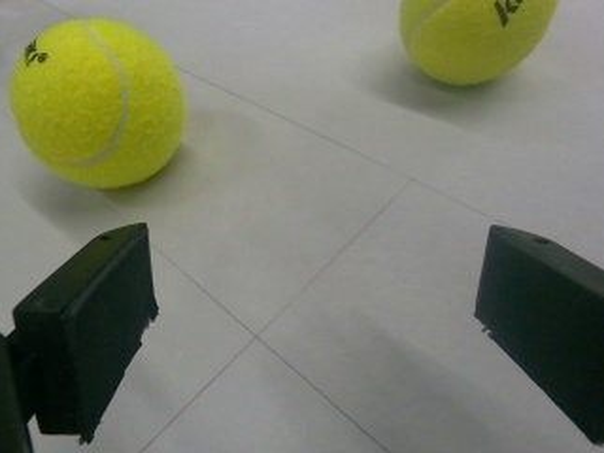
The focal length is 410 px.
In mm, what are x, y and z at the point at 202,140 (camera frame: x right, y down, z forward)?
(-50, -43, 202)

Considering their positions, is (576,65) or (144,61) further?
(576,65)

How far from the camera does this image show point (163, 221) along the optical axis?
16.9 centimetres

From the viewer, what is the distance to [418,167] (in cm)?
18.1

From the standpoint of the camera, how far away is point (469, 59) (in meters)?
0.186

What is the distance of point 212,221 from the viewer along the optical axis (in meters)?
0.167

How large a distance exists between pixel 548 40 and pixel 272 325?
0.755 feet

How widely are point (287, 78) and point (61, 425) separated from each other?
0.680 ft

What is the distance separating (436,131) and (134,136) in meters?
0.134

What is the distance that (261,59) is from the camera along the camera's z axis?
24.8 centimetres

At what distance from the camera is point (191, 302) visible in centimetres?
14.4

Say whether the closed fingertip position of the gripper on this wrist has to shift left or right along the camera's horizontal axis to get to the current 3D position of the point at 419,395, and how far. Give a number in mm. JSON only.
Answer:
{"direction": "right", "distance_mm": 32}

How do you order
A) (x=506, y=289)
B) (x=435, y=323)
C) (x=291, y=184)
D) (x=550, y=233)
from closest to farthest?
1. (x=506, y=289)
2. (x=435, y=323)
3. (x=550, y=233)
4. (x=291, y=184)

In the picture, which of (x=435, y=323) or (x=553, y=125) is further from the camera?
(x=553, y=125)

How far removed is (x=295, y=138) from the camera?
0.198m

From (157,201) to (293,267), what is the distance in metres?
0.071

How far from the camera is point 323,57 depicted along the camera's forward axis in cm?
24.5

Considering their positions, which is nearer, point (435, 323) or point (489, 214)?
point (435, 323)

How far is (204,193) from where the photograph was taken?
0.178m

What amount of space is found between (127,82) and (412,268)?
0.121 metres

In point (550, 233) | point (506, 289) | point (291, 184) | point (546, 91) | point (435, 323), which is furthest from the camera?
point (546, 91)

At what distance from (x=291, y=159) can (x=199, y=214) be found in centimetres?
5.0

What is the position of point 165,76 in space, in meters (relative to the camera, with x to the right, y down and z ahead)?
(-0.053, -0.058, 0.155)

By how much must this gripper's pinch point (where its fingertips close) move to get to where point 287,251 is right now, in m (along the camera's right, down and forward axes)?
(-0.007, 0.003, 0.043)

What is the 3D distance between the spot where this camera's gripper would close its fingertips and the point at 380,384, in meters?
0.047

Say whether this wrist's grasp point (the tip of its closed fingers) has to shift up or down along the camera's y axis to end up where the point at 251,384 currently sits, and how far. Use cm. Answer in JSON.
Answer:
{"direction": "down", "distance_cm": 4.2}

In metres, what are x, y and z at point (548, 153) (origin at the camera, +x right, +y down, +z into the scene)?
(0.105, -0.031, 0.182)
